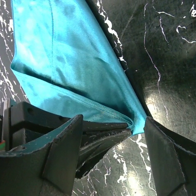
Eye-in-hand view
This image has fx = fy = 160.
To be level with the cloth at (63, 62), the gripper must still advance 122 mm.
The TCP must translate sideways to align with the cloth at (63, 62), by 75 mm to the left.
